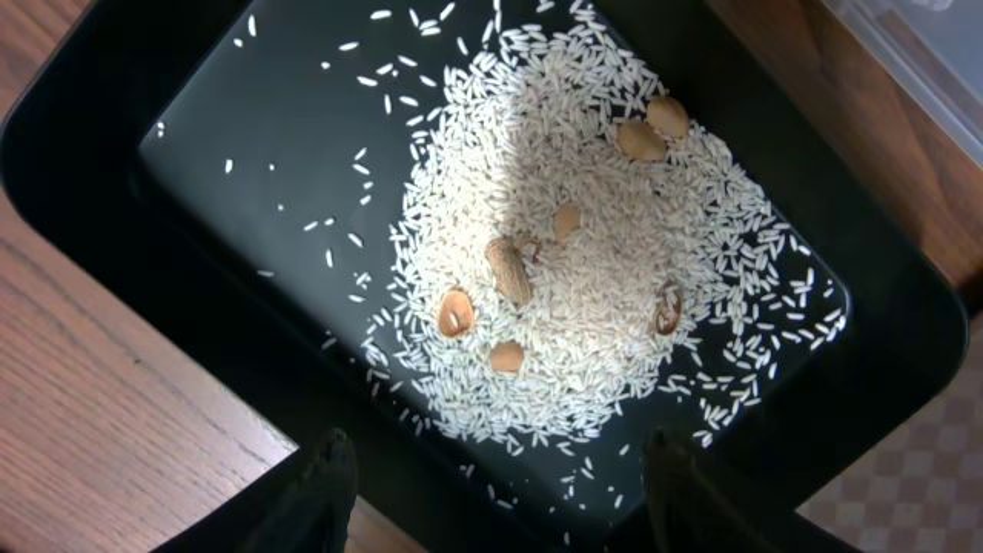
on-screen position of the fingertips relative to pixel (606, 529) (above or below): above
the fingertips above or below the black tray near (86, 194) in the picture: below
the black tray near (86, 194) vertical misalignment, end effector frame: up by 0.023 m
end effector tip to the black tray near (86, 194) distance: 0.171 m
